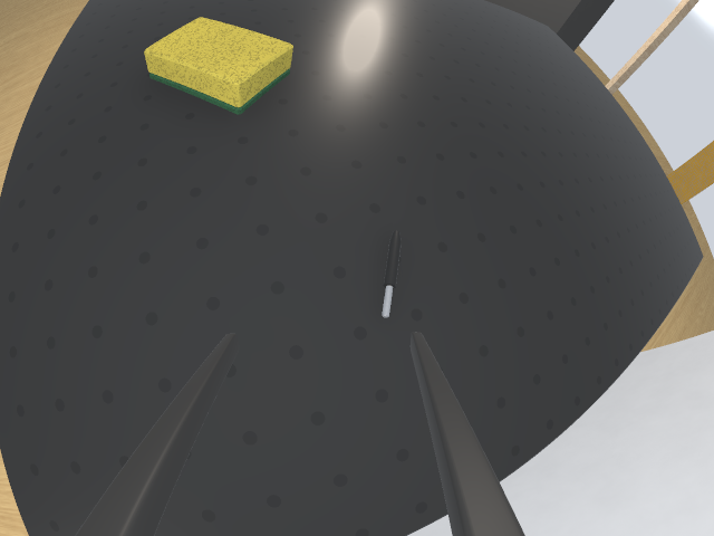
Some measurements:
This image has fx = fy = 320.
[request] The sponge at pixel 220,63 — depth? A rough figure will do.
[reply] 18 cm
[request] Depth of pixel 404,271 from the viewer? A rough figure will do.
[reply] 19 cm
[request] depth from camera for pixel 610,348
A rough figure will do.
[reply] 21 cm
[request] Looking at this photo, what's the depth of pixel 633,355? A rough figure will do.
[reply] 22 cm
[request] How far is pixel 170,211 from where the picture was taken? A rough figure will do.
[reply] 17 cm
